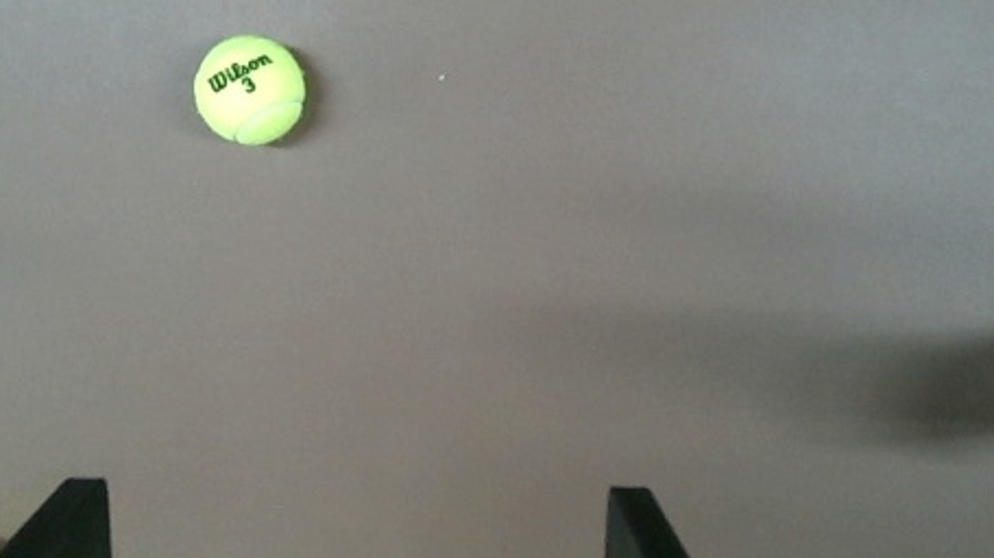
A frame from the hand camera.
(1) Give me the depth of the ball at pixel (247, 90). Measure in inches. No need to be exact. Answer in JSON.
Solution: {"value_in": 20}
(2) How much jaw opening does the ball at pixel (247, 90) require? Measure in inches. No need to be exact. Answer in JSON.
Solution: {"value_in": 3}
